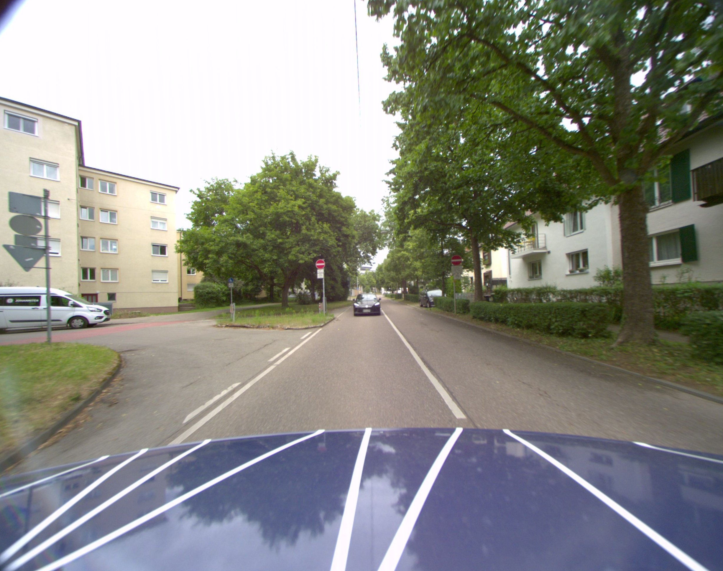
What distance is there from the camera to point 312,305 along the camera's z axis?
99.9 ft

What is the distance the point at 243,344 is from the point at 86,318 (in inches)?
480

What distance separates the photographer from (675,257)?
10.5 m

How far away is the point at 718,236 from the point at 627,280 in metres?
8.01

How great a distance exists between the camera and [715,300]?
274 inches

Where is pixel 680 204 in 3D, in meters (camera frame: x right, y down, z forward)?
(12.24, -3.10, 10.02)

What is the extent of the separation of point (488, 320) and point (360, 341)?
18.2 ft

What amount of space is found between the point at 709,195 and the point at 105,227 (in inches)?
1601

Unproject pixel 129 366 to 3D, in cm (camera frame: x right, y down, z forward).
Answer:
(-591, 209, 698)

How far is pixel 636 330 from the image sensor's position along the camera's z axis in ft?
16.6

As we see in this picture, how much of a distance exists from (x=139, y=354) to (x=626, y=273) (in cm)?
1307

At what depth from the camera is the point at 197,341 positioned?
1055cm

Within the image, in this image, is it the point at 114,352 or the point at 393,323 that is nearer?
the point at 114,352

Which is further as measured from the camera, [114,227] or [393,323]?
[114,227]

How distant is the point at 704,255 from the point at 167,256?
131 ft

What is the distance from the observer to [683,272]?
9929 mm

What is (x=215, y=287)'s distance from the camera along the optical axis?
35.6 meters

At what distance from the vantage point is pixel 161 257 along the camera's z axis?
3005cm

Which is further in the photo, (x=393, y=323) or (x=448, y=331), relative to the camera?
(x=393, y=323)

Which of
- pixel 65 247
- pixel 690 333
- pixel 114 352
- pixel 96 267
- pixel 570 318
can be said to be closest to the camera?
pixel 690 333

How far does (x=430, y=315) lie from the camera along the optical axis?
17211 millimetres

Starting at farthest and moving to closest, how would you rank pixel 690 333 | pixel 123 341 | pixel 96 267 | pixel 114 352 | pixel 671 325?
1. pixel 96 267
2. pixel 123 341
3. pixel 114 352
4. pixel 671 325
5. pixel 690 333

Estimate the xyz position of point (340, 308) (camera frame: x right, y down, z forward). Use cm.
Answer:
(-207, 245, 2773)
